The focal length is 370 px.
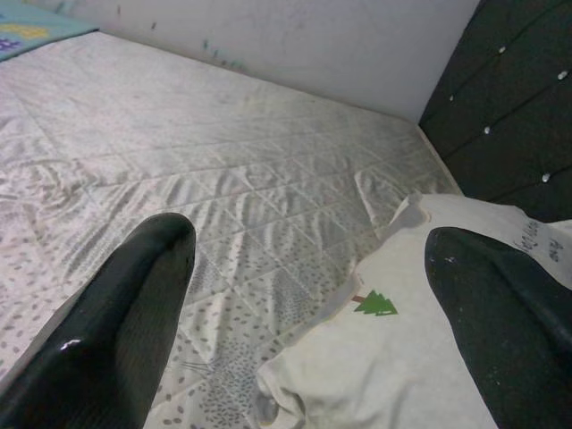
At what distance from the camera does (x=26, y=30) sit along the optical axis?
1064mm

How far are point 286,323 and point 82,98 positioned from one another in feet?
2.425

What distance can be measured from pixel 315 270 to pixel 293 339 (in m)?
0.146

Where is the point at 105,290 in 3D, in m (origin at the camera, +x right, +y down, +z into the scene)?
(-0.033, 0.014, 0.064)

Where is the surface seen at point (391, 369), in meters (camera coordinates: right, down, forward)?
(0.098, 0.152, 0.351)

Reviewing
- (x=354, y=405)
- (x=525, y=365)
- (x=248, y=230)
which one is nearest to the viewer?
(x=525, y=365)

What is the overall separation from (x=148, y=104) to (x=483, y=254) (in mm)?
982

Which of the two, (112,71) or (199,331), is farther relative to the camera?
(112,71)

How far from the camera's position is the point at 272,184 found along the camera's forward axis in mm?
786

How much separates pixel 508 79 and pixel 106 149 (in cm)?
98.2

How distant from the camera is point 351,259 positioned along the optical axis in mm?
666

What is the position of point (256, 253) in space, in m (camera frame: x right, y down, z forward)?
(-0.056, 0.066, 0.606)

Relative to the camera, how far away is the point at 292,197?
768mm

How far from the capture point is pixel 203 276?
0.537 m

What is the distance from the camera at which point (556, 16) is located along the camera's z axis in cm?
83.2

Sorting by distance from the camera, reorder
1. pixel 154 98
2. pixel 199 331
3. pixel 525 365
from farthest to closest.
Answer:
pixel 154 98 → pixel 199 331 → pixel 525 365

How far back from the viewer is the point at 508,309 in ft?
0.224

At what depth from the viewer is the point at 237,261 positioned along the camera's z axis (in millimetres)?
579

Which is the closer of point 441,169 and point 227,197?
point 227,197

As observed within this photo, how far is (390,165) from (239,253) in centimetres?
60.7

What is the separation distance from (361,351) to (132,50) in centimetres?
123.1

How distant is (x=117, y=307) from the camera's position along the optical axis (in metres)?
0.061

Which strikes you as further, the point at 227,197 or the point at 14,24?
the point at 14,24
